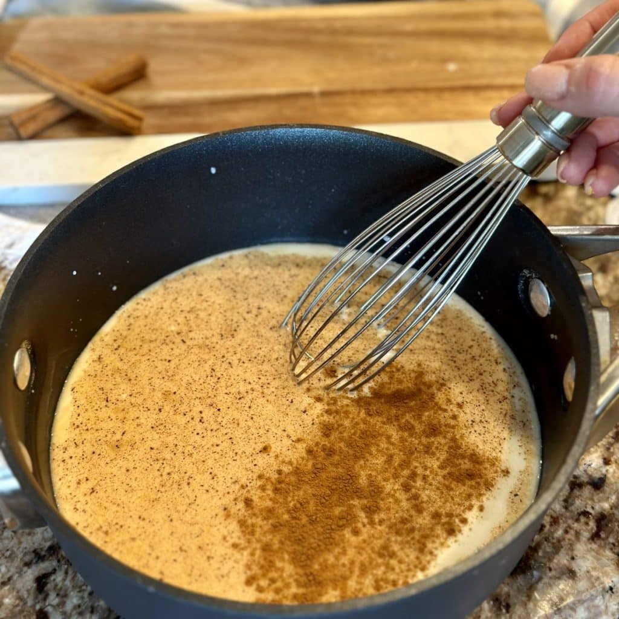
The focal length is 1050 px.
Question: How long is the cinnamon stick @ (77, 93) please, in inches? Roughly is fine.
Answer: Somewhere around 3 inches.

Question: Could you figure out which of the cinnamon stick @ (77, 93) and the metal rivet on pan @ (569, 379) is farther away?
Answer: The cinnamon stick, it's more distant.

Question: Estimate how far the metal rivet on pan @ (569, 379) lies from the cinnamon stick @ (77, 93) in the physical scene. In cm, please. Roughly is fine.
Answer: roughly 29 centimeters

